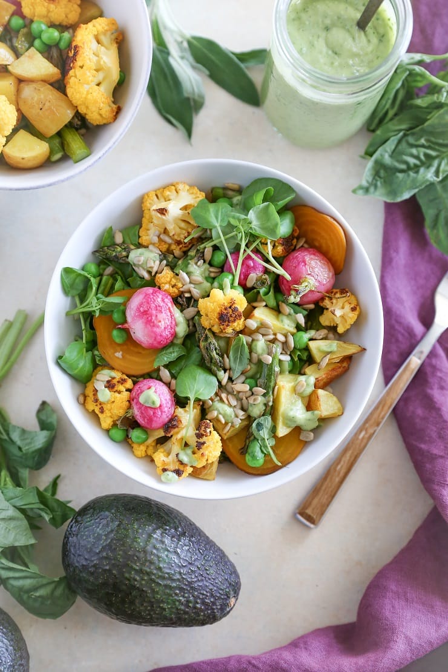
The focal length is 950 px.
Question: Can I get the width of the turmeric roasted cauliflower floret @ (94, 69)?
Answer: 33mm

Question: To pick up the avocado @ (147, 563), how wide is it across?
Answer: 76mm

Question: How big is the avocado @ (147, 563) along its longest side?
Answer: 113mm

Question: Give me the longest visible dimension of the turmeric roasted cauliflower floret @ (94, 69).
Answer: 64mm

